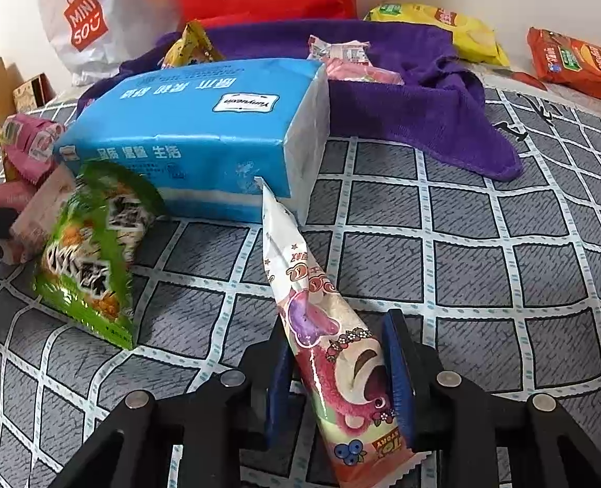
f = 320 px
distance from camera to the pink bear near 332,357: 3.6in
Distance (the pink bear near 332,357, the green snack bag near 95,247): 4.2in
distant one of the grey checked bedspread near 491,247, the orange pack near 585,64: the orange pack
